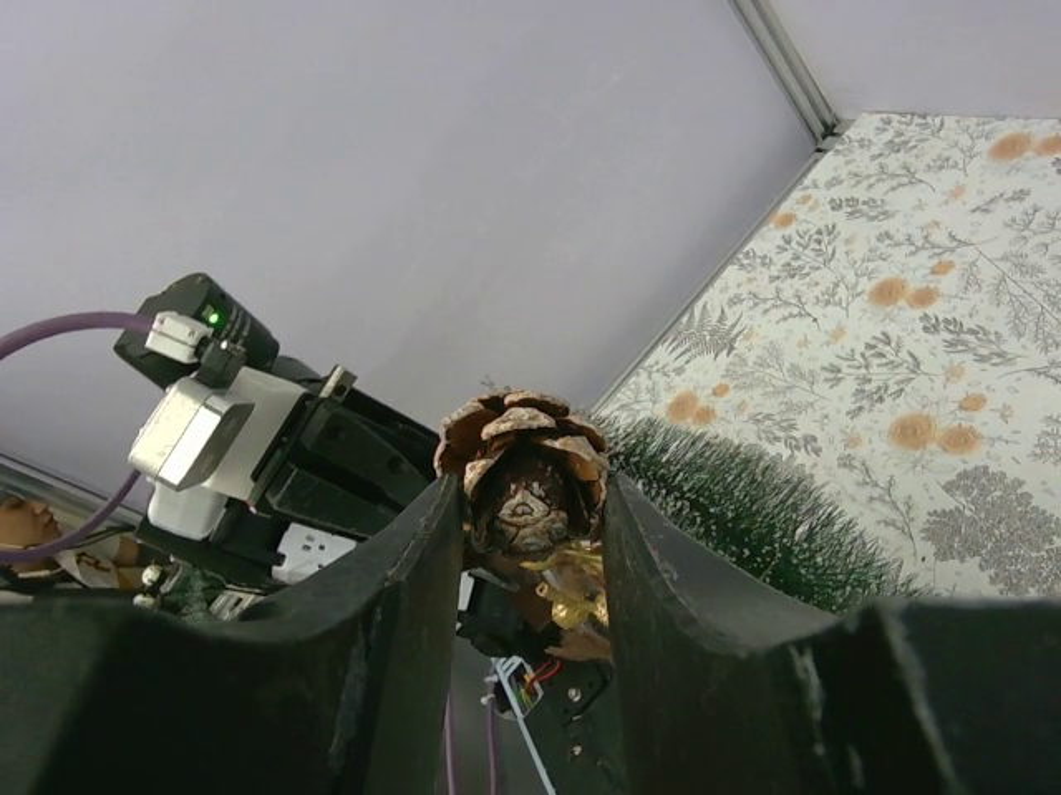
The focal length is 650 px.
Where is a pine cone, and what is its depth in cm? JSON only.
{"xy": [528, 459], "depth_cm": 13.7}
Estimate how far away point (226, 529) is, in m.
0.315
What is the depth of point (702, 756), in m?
0.066
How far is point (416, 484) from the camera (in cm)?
31.1
